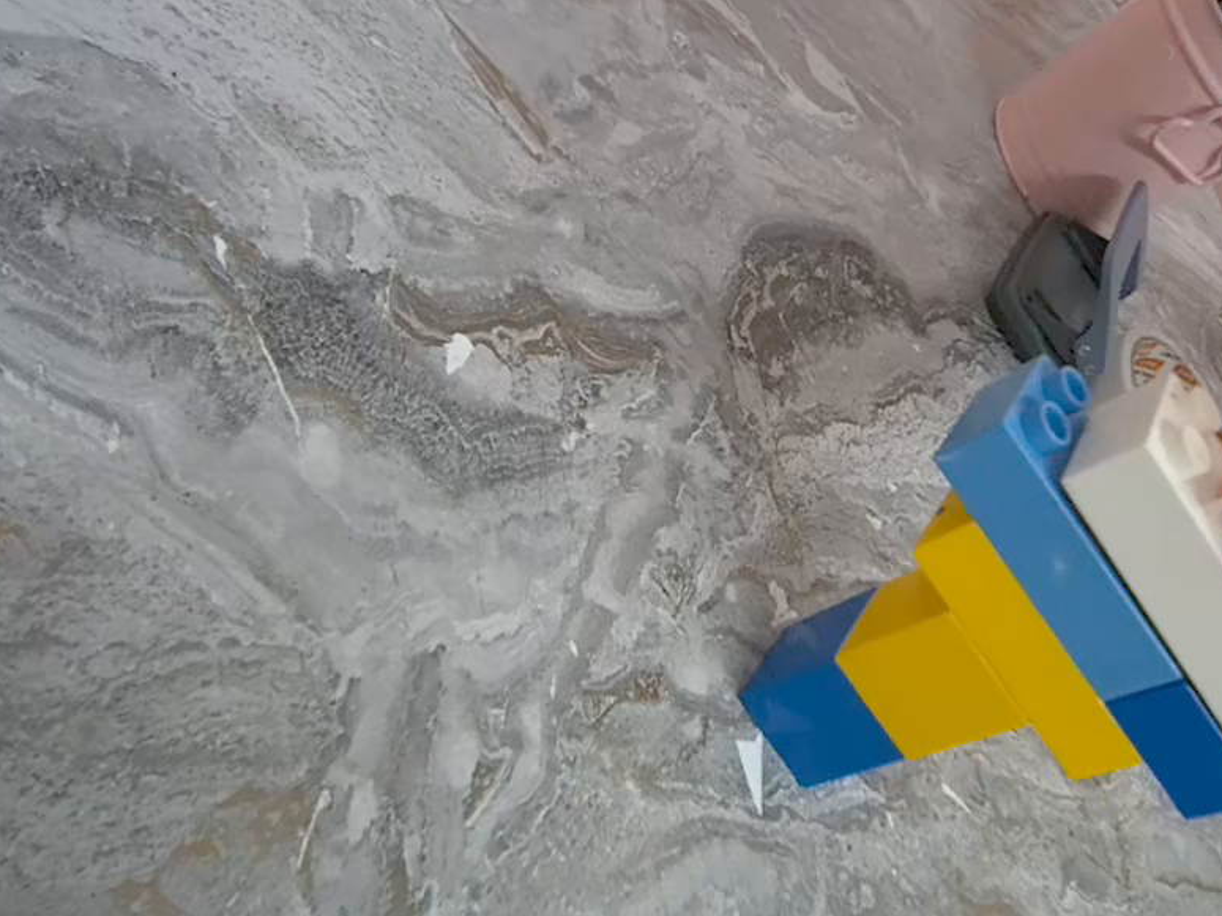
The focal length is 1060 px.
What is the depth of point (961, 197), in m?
0.485
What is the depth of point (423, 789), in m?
0.228
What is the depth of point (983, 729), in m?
0.246
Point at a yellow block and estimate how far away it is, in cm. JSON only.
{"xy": [1055, 699], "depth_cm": 23.0}
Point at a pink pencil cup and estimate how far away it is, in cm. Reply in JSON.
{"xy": [1150, 107], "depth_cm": 47.7}
